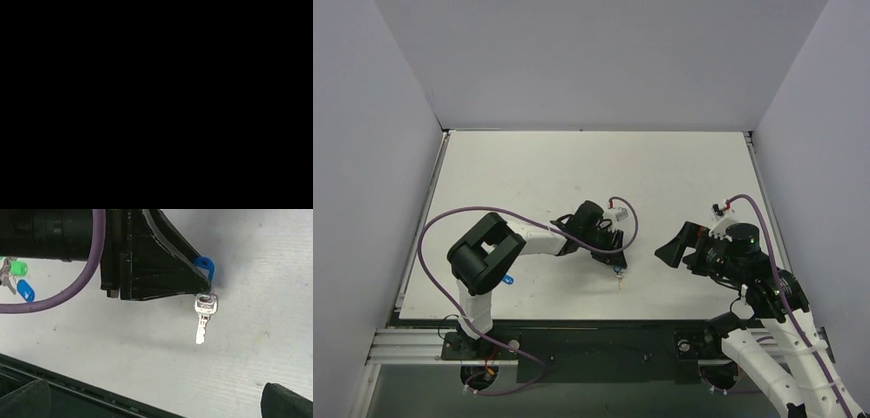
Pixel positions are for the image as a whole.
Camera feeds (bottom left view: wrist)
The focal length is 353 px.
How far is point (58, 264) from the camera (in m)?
0.508
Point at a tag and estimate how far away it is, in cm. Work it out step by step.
Position in the image: (206, 267)
Edges: (197, 256), (214, 274)
Size in the image = √((214 − 197)² + (274 − 256)²) = 25 px
Physical size ≈ 2.5 cm
Depth = focal length × physical size / size in the image = 353 × 2.5 / 25 = 35.3 cm
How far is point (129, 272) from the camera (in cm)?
29.7
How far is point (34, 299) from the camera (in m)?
0.547
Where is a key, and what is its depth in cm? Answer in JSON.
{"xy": [202, 321], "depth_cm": 36.9}
